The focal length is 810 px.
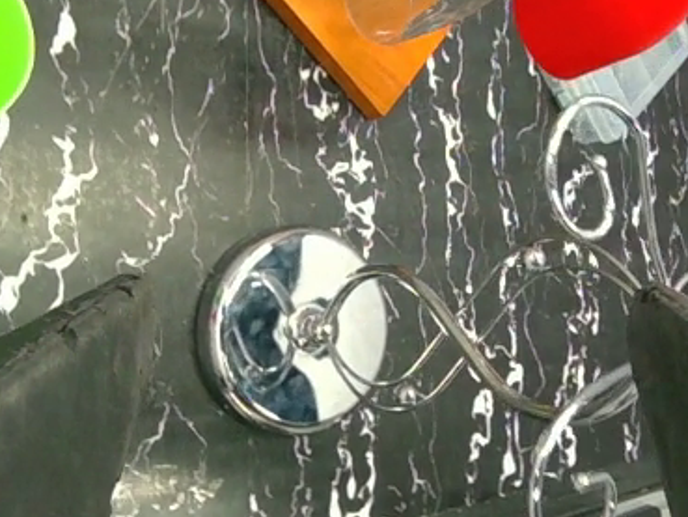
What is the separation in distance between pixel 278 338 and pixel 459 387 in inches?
7.55

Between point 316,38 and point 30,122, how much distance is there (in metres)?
0.209

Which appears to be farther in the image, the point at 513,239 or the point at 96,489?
the point at 513,239

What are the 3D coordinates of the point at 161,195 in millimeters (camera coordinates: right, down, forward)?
(-118, -42, 535)

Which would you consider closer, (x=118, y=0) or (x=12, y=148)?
(x=12, y=148)

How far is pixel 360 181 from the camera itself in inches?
24.69

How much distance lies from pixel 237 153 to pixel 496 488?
35.7 cm

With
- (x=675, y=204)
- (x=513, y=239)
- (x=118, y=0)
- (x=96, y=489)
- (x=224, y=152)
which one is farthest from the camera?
(x=675, y=204)

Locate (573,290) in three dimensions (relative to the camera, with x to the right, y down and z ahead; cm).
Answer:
(22.0, 3.0, 76.2)

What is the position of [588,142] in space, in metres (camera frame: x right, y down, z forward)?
(0.239, -0.113, 0.765)

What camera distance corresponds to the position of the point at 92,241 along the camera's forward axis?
50.9cm

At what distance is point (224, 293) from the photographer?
1.768 ft

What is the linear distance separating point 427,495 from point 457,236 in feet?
0.690

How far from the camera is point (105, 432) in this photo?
0.426 ft

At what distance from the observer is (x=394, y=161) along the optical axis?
64.6 centimetres

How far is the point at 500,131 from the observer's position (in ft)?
2.358

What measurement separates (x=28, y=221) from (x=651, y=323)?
42.8 centimetres

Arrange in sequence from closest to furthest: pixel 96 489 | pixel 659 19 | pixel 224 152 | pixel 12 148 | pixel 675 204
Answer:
pixel 96 489
pixel 659 19
pixel 12 148
pixel 224 152
pixel 675 204

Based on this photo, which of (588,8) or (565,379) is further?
(565,379)

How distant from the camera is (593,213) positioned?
2.578ft

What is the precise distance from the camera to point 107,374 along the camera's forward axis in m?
0.130

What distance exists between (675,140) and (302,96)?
49.0cm

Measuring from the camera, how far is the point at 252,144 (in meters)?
0.575
